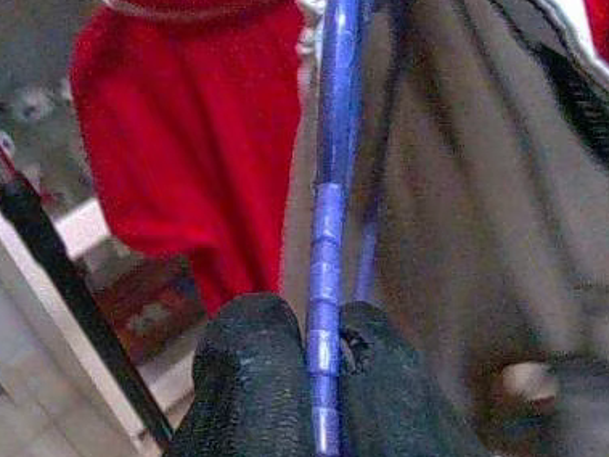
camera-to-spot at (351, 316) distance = 0.081 m
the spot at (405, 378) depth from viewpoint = 0.072 m
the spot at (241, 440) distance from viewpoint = 0.062 m
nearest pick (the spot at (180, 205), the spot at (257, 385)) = the spot at (257, 385)
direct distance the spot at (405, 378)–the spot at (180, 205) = 0.564 m
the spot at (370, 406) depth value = 0.068 m
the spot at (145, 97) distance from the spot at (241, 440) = 0.551 m
